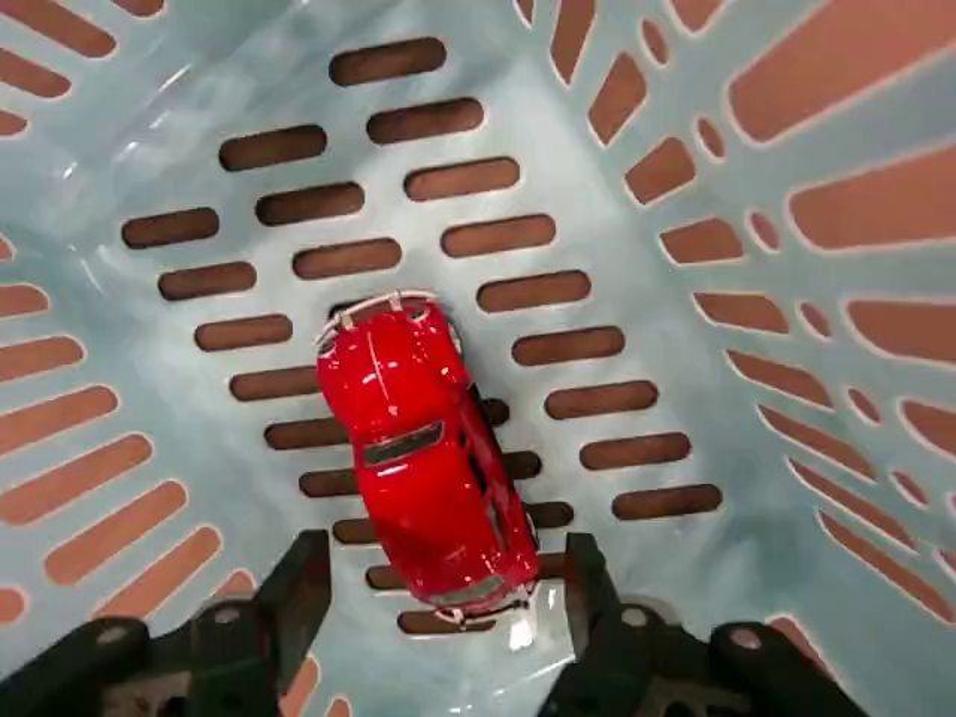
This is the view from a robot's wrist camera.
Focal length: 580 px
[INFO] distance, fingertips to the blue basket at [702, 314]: 4.0 in
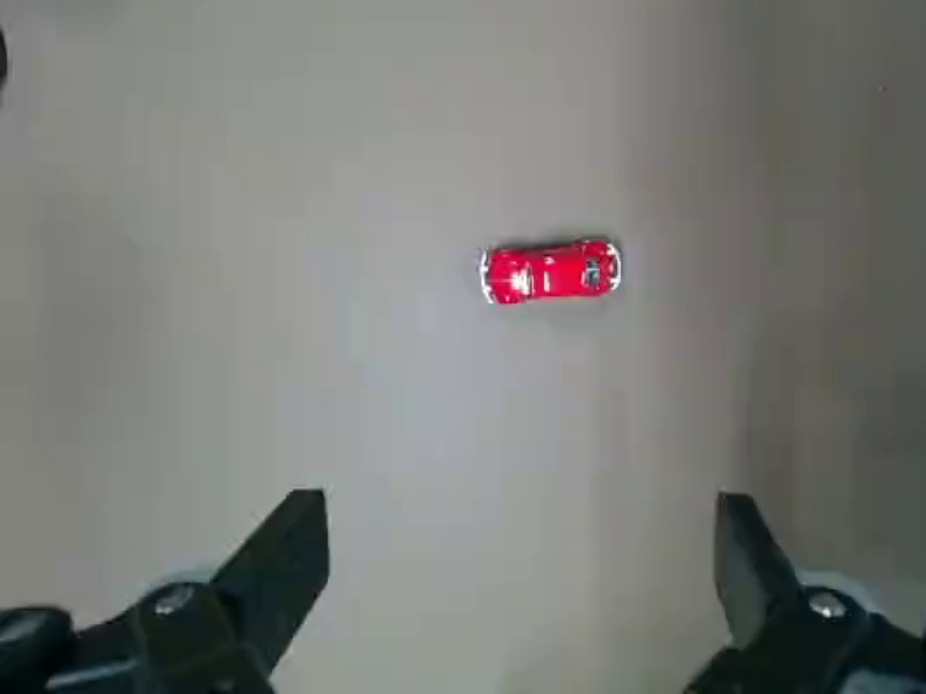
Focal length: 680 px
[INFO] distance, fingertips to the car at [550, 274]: 15.9 in
